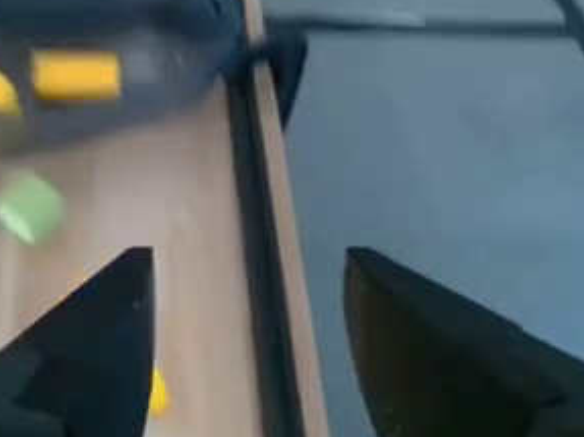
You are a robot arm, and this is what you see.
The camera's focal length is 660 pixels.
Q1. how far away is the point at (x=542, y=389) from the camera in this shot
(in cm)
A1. Approximately 6.8 cm.

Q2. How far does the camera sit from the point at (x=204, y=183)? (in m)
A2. Its depth is about 0.469 m.

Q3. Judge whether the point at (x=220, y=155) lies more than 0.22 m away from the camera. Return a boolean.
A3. true

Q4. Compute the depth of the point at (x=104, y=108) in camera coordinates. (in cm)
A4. It's about 44.8 cm away.

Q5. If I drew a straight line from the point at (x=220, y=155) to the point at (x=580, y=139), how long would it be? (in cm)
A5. That's roughly 133.3 cm.

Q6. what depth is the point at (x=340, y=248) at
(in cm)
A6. Around 134.0 cm.

